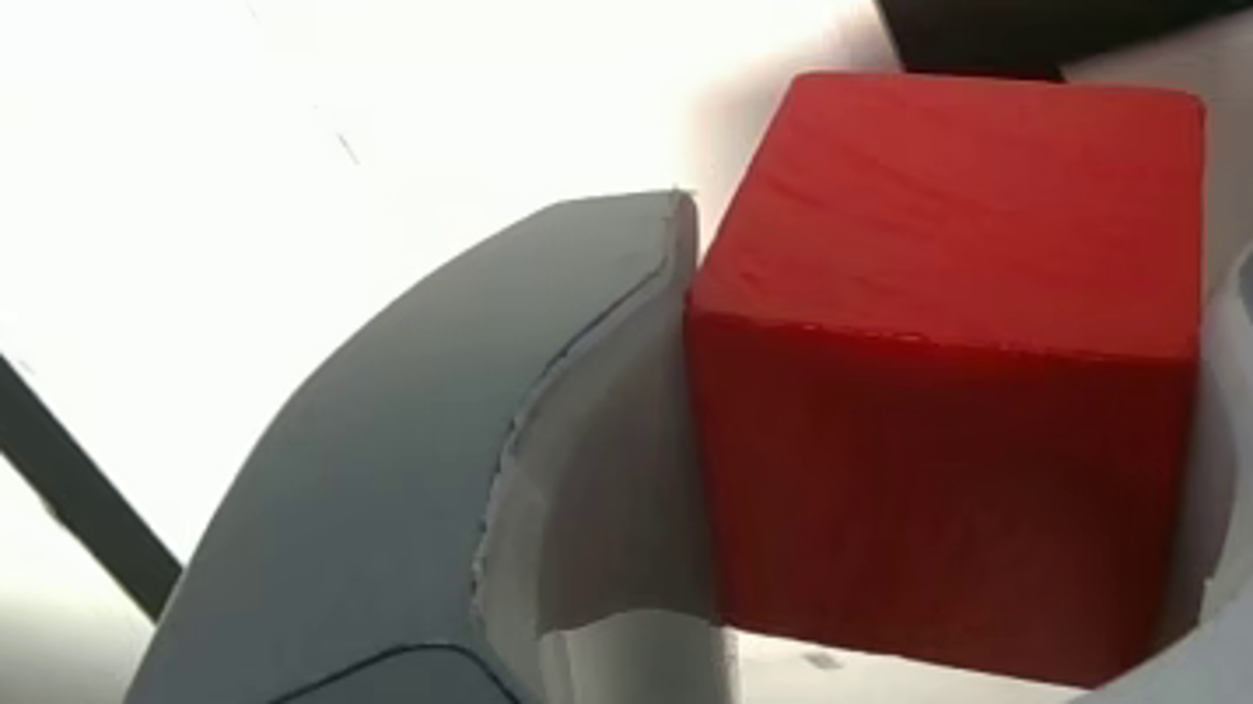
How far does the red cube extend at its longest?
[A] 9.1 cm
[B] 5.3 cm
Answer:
B
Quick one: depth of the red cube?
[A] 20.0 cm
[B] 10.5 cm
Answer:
B
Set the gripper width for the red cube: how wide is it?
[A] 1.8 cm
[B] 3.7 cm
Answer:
B
